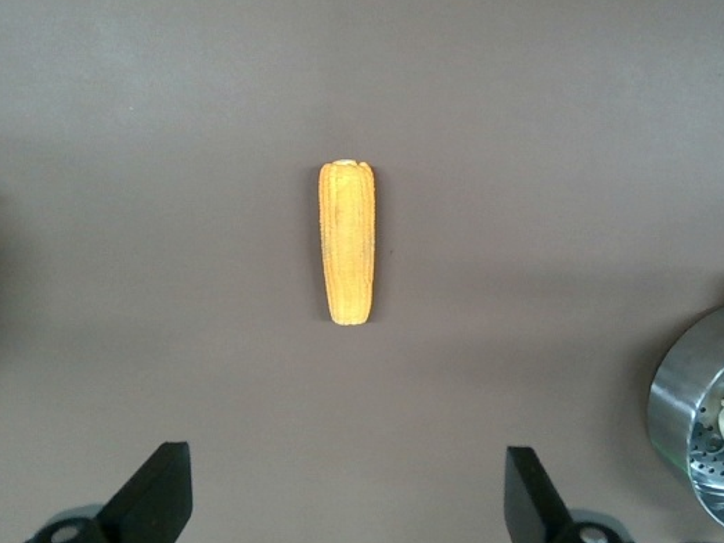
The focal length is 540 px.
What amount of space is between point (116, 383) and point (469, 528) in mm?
417

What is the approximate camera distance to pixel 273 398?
1.866 feet

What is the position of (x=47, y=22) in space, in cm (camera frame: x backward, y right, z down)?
(-48.9, -28.2, -22.4)

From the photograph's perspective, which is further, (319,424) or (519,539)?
(319,424)

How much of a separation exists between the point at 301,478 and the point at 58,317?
30.1cm

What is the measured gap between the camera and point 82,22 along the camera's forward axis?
48.8 centimetres

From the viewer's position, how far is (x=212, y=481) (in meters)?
0.591

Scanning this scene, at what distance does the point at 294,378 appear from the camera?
0.564 m

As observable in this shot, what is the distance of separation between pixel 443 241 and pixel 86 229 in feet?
1.145

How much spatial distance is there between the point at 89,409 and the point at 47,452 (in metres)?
0.070

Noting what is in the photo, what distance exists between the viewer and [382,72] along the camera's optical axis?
49.5 cm

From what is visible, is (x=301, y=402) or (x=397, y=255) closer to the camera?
(x=397, y=255)

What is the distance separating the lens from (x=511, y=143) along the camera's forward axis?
0.508m

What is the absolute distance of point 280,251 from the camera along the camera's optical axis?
0.534 m

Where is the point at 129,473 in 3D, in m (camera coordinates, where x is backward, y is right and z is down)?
(-0.590, -0.250, 0.217)

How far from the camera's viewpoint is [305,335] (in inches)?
21.79

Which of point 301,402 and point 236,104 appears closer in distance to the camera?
point 236,104

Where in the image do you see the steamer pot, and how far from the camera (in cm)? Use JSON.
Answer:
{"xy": [697, 380], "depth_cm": 49.7}
